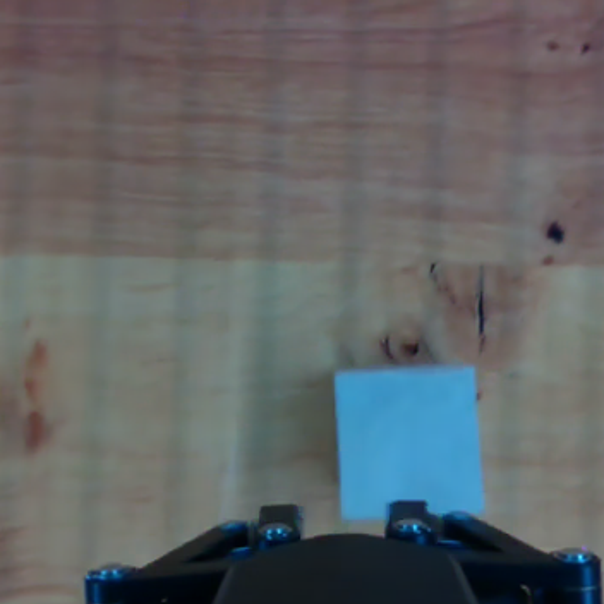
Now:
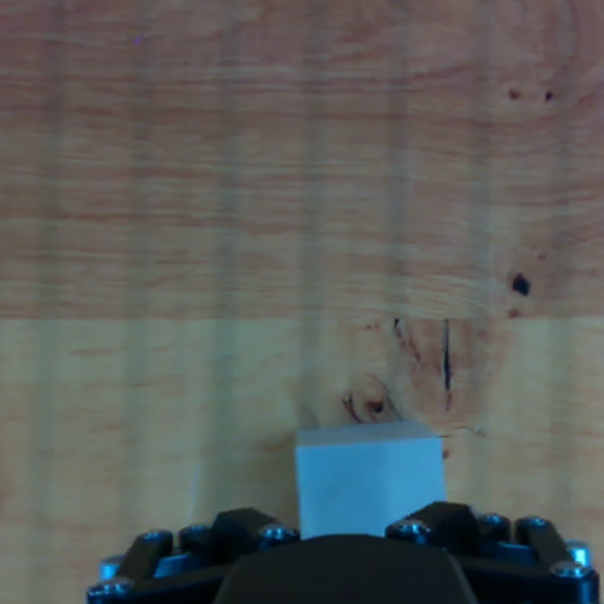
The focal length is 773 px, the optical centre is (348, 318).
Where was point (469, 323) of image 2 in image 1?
[504, 269]
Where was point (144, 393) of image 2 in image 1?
[191, 329]
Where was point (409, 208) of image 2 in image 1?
[447, 156]
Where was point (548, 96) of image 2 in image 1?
[585, 48]
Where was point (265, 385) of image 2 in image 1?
[305, 324]
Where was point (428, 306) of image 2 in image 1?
[463, 251]
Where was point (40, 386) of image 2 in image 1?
[93, 320]
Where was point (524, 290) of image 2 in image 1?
[558, 238]
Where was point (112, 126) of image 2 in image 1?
[164, 73]
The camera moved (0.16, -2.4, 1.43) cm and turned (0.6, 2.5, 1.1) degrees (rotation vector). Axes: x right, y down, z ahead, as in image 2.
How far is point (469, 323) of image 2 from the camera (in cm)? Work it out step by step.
Same point in image 1: (504, 269)
Lens distortion: small
With the camera's turn undone = (504, 269) rotated by (-0.6, -2.5, -1.1) degrees = (468, 275)
Parallax in y = 275 − 323 = -48 px
Pixels from centre = 275 − 318 = -43 px
Depth = (focal length × move down − pixels from centre × move ahead) ÷ parallax = (773 × (-2.4) − (-43) × 1.43) ÷ (-48) = (-1855.2 − (-61.49)) ÷ (-48) = -1793.71 ÷ (-48) = 37.4 cm
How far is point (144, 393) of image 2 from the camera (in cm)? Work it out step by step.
Same point in image 1: (191, 329)
Lens distortion: small
With the camera's turn undone = (191, 329) rotated by (-0.6, -2.5, -1.1) degrees = (156, 341)
Parallax in y = 341 − 393 = -52 px
Pixels from centre = 341 − 318 = 23 px
Depth = (focal length × move down − pixels from centre × move ahead) ÷ parallax = (773 × (-2.4) − 23 × 1.43) ÷ (-52) = (-1855.2 − 32.89) ÷ (-52) = -1888.09 ÷ (-52) = 36.3 cm
